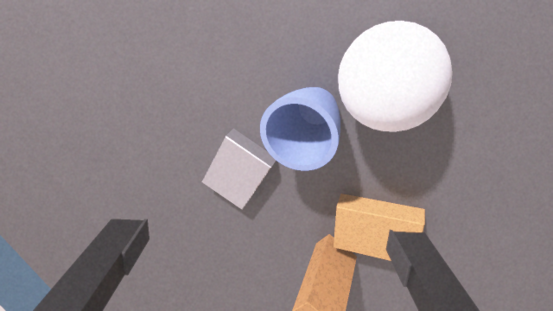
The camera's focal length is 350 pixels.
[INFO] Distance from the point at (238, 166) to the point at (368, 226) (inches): 5.0
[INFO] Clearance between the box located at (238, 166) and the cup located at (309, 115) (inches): 1.6
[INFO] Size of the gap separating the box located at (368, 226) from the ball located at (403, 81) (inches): 3.4
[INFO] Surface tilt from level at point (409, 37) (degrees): 62
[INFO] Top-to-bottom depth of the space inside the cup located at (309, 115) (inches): 1.9
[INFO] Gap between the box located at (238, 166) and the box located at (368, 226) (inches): 2.6
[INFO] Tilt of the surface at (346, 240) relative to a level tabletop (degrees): 0
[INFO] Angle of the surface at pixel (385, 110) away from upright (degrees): 76
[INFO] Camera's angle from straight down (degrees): 36
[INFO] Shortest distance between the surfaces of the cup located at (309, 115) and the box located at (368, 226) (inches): 2.3
